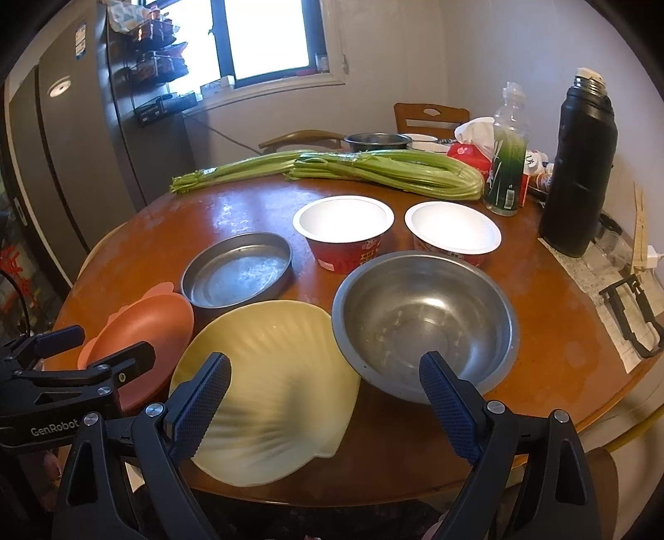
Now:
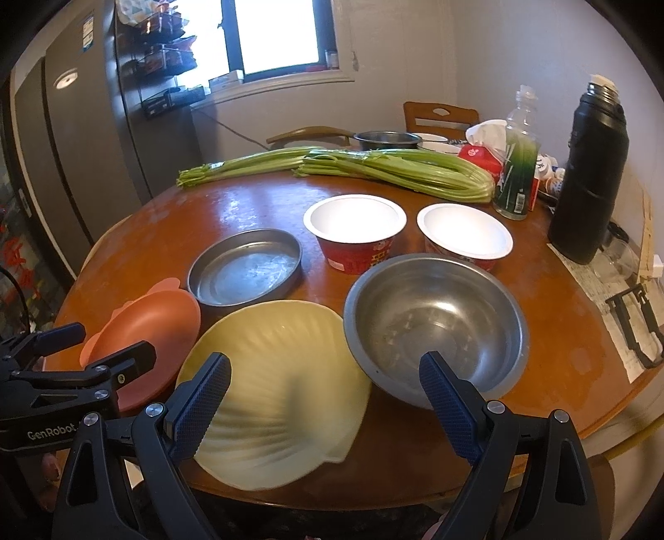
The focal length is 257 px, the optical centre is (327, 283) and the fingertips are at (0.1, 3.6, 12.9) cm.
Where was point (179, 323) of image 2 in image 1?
[175, 325]
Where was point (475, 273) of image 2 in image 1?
[463, 269]
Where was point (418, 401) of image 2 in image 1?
[412, 397]
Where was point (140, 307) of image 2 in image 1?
[136, 311]
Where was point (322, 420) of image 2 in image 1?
[315, 417]
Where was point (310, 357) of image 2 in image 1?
[303, 356]
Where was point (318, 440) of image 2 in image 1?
[311, 436]
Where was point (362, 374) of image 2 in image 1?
[352, 371]
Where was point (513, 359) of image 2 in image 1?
[504, 352]
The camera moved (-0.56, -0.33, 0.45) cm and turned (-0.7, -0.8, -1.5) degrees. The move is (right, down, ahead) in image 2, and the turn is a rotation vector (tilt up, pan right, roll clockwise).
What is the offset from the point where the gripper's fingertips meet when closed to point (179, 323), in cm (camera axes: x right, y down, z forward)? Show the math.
Same point in image 1: (175, 325)
Lens distortion: too large to triangulate
Estimated depth ≈ 22.4 cm
Right of the camera ≈ -14.8 cm
Down from the camera ≈ 3.9 cm
Offset = (right, down, depth) - fingertips = (-14.8, 3.9, 22.4) - (0.1, 3.6, 12.9) = (-14.9, 0.3, 9.5) cm
Between the fingers? no
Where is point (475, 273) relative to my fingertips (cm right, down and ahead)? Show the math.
Same point in image 1: (463, 269)
Lens distortion: too large to triangulate
Estimated depth ≈ 20.4 cm
Right of the camera ≈ 13.3 cm
Down from the camera ≈ -0.9 cm
Offset = (right, down, depth) - fingertips = (13.3, -0.9, 20.4) - (0.1, 3.6, 12.9) = (13.2, -4.5, 7.5) cm
Between the fingers? no
